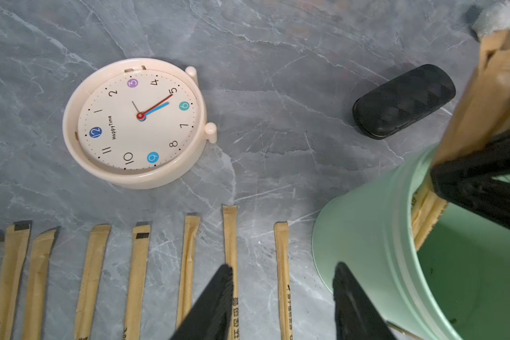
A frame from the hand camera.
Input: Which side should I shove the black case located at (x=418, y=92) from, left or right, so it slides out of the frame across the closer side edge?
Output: left
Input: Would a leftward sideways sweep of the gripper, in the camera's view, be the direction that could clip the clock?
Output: yes
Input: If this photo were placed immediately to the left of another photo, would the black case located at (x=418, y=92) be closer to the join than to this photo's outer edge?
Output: yes
